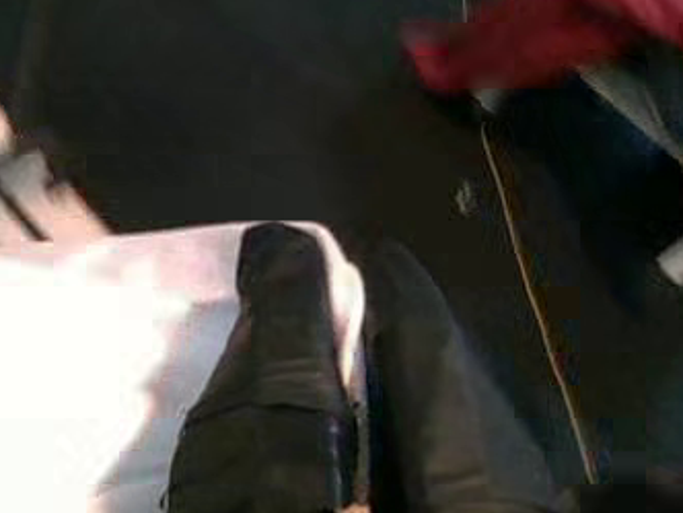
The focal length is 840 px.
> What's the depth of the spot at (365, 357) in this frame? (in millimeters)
80 mm.
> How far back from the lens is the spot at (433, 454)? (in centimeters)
7 cm.
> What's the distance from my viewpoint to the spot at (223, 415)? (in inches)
3 in.
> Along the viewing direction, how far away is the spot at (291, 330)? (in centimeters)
8 cm.
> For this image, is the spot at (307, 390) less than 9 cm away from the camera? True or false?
True.
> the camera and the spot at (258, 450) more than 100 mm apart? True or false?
False.
